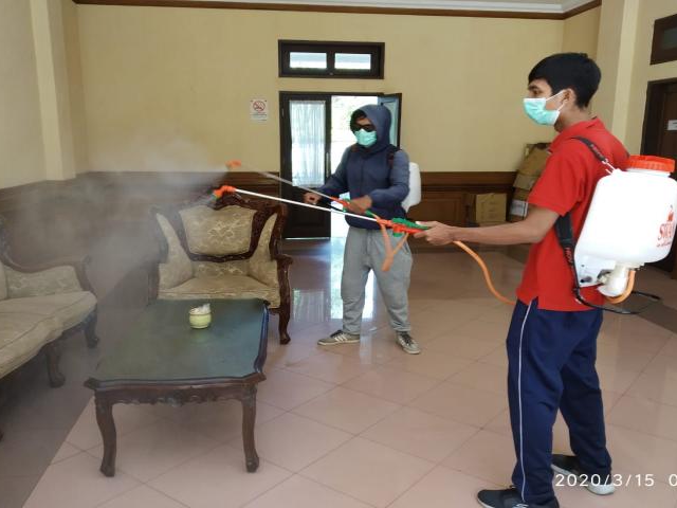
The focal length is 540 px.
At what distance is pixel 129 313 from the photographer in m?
4.21

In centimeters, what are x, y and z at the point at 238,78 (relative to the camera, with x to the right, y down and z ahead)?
(-128, -225, 695)

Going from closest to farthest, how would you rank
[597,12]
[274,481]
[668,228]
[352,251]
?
[668,228]
[274,481]
[352,251]
[597,12]

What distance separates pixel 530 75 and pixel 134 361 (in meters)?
1.87

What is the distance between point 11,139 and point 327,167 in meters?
3.86

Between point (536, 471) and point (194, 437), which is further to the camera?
point (194, 437)

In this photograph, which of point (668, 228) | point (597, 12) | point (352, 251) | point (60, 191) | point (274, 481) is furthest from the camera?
point (597, 12)

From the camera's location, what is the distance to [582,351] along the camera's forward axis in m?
1.93

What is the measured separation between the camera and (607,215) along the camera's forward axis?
156 cm

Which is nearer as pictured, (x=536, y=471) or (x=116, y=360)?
(x=536, y=471)

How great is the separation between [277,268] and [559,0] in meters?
5.77

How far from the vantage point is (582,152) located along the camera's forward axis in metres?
1.60

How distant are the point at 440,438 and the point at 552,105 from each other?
1534 mm

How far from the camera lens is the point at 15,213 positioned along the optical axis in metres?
3.87

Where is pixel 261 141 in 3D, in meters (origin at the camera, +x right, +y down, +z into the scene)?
(-1.01, -1.48, 7.13)

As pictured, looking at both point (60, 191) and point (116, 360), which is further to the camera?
point (60, 191)

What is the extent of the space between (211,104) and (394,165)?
4.49 metres

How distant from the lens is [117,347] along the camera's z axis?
239 centimetres

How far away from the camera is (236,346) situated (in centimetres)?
241

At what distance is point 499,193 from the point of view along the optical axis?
768 centimetres

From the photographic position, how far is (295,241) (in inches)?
286

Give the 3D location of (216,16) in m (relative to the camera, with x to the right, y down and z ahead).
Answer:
(-1.53, -2.98, 6.80)

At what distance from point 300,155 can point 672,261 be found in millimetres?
4566
